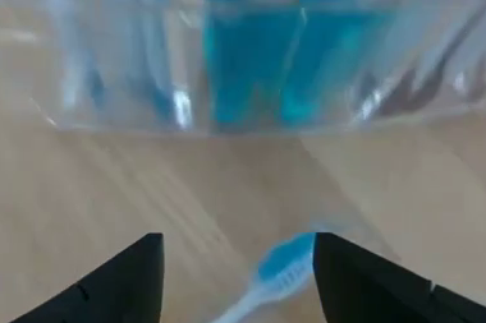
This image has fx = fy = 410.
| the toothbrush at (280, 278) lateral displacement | 1.9 centimetres right |
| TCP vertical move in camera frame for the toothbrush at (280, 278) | Down |
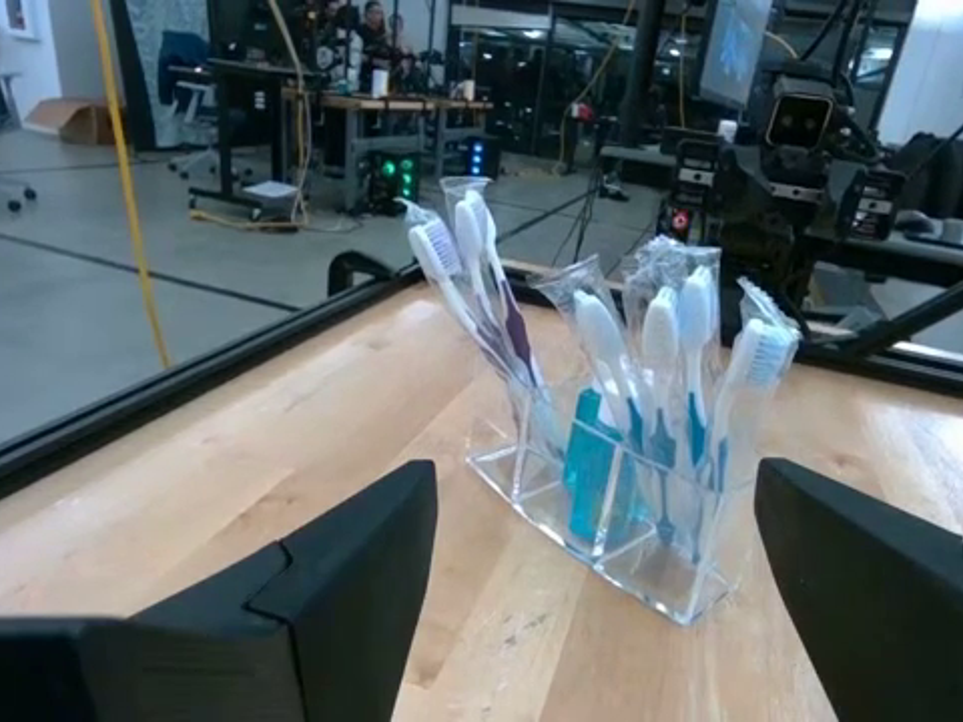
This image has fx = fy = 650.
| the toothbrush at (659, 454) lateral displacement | 5.2 centimetres right |
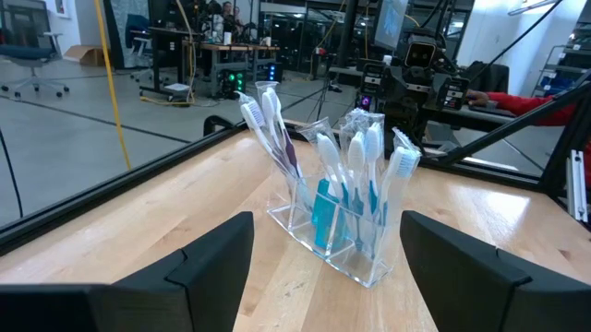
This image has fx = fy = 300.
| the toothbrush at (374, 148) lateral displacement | 6.2 centimetres right |
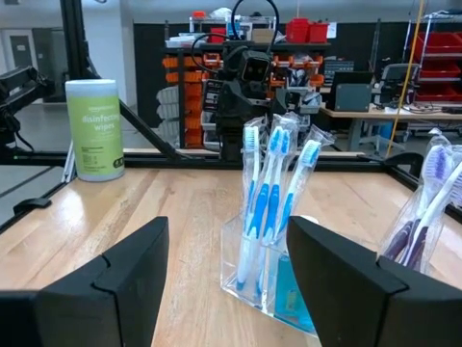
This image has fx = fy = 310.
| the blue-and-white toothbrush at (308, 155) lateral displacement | 11.1 centimetres right |
